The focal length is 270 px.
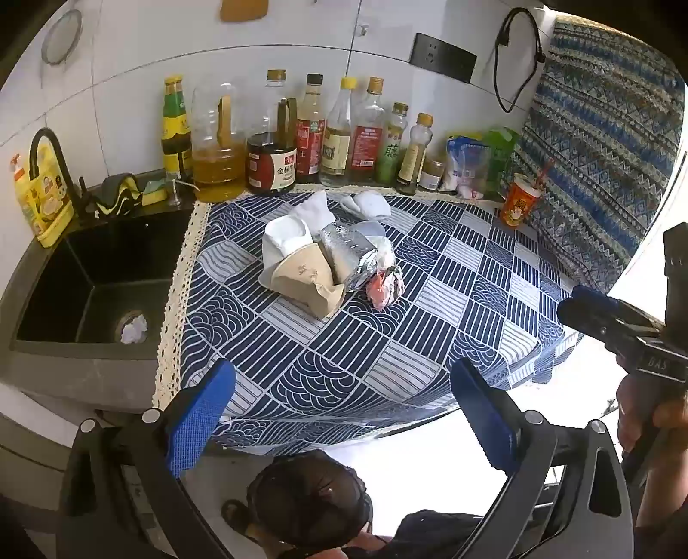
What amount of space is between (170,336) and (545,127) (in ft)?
3.101

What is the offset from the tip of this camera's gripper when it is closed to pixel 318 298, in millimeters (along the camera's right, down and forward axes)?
(-30, -22, 170)

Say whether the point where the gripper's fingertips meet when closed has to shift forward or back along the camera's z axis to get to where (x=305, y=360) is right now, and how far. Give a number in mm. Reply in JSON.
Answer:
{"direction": "forward", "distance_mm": 163}

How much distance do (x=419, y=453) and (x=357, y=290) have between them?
3.220 ft

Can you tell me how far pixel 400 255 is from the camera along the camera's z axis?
0.442 meters

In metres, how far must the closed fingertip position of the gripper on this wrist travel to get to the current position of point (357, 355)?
0.186

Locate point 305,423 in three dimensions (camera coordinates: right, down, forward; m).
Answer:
(-0.061, 0.207, 0.365)

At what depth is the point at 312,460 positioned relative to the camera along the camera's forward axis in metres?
0.520

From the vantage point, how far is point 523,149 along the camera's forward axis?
0.604m

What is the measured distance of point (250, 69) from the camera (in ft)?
1.231

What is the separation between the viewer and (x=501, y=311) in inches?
15.41

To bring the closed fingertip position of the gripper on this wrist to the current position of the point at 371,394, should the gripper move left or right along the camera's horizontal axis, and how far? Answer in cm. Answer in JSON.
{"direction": "right", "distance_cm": 3.0}

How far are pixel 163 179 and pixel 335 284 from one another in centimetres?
48.4

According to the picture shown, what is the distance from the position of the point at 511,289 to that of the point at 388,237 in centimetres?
25.9

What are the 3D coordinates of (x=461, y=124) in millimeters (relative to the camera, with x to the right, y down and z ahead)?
(305, -428, 558)

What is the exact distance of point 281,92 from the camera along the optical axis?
0.374 m

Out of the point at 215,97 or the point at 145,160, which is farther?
the point at 145,160

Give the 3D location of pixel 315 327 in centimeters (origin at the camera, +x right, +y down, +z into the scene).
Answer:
(-3.7, 4.9, 32.7)

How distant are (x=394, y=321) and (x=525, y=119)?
77.1 centimetres

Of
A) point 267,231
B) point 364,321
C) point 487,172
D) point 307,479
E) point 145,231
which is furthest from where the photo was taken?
point 487,172

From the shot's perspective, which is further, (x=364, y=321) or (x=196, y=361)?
(x=364, y=321)

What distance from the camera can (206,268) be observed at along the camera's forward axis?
35.3cm

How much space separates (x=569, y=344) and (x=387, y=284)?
1.884 ft

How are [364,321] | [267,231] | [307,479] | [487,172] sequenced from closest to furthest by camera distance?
[267,231], [364,321], [307,479], [487,172]

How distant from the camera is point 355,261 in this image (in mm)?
323

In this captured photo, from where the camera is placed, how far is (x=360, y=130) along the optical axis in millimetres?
494

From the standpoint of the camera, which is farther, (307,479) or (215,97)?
(307,479)
